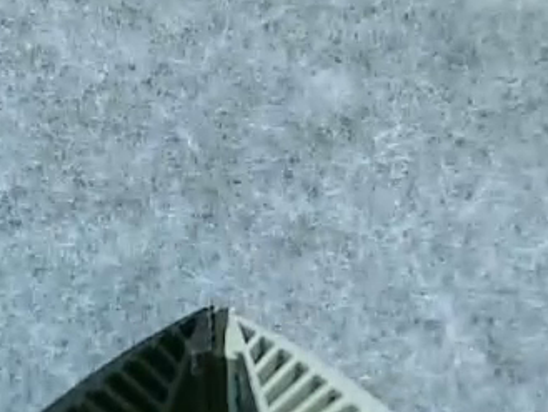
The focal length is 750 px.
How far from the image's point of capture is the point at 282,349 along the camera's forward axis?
0.11 meters

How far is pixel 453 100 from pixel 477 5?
0.02 metres

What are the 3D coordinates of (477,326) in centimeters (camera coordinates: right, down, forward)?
(3.5, 2.1, 13.2)

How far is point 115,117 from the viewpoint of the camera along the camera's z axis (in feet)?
0.46

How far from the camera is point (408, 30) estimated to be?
13.6cm

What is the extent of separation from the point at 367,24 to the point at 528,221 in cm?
4.5

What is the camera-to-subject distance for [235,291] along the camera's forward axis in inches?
5.34

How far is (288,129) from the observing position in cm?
13.7

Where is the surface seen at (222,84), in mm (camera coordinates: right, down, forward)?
(-10, -22, 138)

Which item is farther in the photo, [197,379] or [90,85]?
[90,85]

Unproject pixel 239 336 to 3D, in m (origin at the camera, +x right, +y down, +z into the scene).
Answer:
(-0.006, 0.021, 0.119)

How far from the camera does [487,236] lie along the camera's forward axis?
13.3 centimetres

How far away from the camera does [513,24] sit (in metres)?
0.14

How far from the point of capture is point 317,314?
0.440 feet

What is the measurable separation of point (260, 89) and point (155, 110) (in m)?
0.02

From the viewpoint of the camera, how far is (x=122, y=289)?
137 mm

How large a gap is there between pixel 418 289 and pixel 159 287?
1.84 inches

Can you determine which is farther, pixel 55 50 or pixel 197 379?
pixel 55 50

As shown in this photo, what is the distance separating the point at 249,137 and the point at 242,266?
23mm
